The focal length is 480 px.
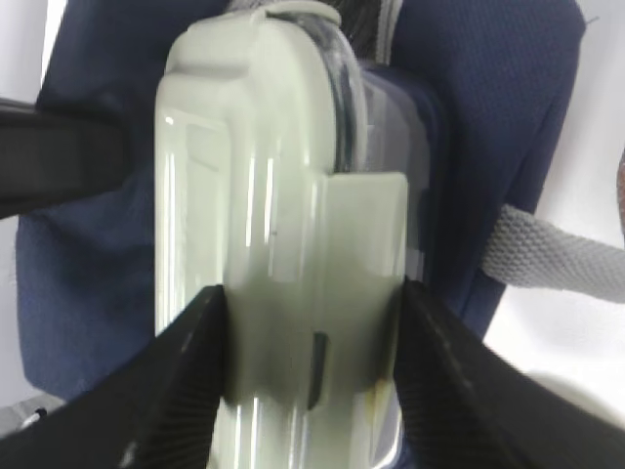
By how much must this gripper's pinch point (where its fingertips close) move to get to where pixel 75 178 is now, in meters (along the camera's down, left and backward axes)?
(-0.039, 0.082, -0.047)

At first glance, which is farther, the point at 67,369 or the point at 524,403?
the point at 67,369

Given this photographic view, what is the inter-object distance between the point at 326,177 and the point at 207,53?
0.164 ft

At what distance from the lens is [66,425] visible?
0.065 meters

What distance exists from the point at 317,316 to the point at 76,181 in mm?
114

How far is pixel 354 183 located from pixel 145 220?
12.0 cm

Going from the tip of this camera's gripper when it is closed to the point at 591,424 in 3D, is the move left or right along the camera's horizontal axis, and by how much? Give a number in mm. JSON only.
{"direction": "right", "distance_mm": 38}

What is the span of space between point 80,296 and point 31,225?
3.2cm

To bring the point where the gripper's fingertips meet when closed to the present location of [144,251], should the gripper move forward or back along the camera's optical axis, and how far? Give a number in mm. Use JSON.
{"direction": "forward", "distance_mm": 71}

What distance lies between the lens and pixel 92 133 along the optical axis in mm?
170

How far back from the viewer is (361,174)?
0.095 metres

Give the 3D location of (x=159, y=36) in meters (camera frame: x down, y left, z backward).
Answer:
(-0.065, 0.056, -0.174)

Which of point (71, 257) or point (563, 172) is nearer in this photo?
point (71, 257)

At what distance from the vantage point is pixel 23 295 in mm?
189

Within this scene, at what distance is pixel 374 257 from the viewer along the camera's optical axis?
0.325 ft

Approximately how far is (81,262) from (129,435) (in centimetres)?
14.0

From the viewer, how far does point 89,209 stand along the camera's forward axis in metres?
0.185

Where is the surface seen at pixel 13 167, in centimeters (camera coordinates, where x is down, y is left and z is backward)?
(-1.5, 9.4, -15.1)

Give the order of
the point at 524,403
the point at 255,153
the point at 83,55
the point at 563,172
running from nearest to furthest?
the point at 524,403 < the point at 255,153 < the point at 83,55 < the point at 563,172

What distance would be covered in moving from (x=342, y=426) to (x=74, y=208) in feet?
0.437

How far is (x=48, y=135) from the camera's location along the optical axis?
158 mm

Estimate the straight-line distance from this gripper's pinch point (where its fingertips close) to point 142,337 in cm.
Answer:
10.3

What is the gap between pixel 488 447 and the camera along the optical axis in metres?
0.064

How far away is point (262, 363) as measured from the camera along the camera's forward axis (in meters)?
0.103

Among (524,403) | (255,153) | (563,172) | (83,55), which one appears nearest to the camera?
(524,403)

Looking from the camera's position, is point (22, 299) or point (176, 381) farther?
point (22, 299)

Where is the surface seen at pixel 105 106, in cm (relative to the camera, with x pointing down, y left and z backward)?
(-4.1, 7.7, -17.7)
